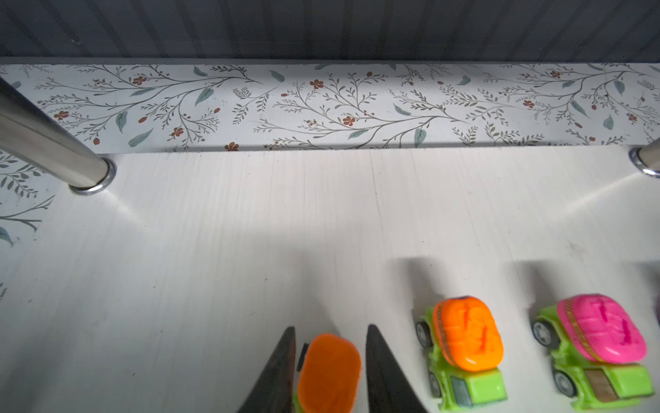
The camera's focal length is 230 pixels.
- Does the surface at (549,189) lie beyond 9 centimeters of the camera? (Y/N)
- Y
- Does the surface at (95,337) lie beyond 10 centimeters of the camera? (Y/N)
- Y
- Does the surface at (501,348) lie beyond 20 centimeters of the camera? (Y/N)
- N
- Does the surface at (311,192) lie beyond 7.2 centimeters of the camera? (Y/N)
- Y
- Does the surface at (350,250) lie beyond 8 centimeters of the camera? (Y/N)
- Y
